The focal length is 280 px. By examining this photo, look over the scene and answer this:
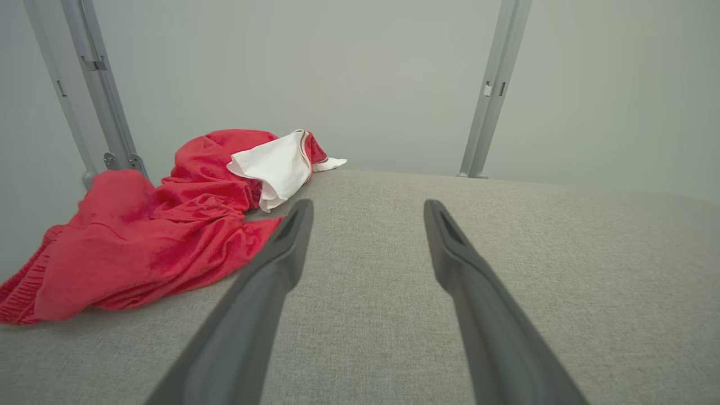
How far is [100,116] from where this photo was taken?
2.357 ft

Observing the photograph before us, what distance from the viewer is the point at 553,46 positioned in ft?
2.194

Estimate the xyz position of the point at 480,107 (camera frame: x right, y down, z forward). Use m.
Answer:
(0.321, -0.229, 0.738)

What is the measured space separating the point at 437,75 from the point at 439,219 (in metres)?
0.698

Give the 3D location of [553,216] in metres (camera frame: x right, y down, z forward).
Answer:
(0.266, 0.033, 0.375)

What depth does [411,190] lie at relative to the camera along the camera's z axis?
16.53 inches

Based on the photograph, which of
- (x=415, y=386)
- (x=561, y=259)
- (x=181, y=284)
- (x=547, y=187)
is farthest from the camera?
(x=547, y=187)

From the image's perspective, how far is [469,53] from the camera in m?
0.672

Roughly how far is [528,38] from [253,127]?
741mm

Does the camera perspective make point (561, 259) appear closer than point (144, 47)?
Yes

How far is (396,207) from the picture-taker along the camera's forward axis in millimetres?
370

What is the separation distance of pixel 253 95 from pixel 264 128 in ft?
0.291

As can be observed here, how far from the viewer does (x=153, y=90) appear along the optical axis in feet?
2.347

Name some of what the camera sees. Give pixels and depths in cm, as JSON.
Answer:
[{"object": "garment", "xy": [158, 236], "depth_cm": 22.0}]

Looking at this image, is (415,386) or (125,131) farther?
(125,131)

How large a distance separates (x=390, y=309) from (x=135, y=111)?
34.90 inches

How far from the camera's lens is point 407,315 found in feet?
0.749

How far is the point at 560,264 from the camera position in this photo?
11.39 inches
